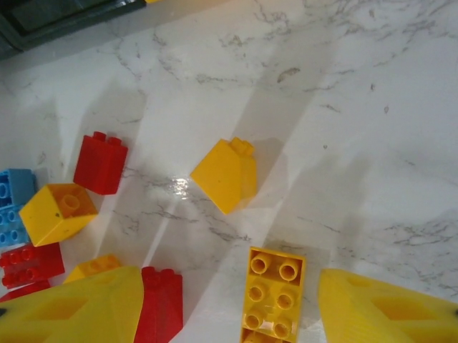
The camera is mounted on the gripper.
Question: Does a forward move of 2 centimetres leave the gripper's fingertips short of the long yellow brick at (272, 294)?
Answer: Yes.

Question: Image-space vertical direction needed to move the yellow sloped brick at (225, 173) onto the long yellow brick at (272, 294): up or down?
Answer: Down.

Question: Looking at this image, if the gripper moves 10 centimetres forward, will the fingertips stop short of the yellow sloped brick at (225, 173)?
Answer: No.

